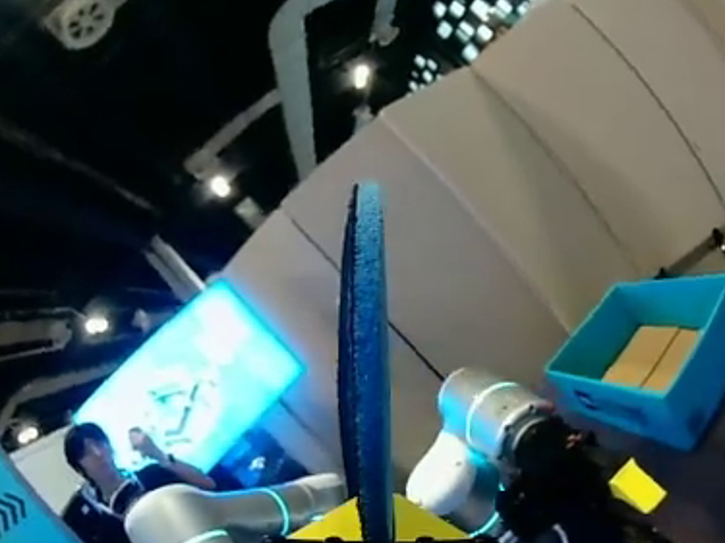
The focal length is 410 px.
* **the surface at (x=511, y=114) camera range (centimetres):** 221.7
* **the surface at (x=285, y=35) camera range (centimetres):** 427.0
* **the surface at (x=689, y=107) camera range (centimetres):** 168.4
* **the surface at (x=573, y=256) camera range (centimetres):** 205.5
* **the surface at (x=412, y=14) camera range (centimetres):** 474.0
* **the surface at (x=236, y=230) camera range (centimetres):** 560.8
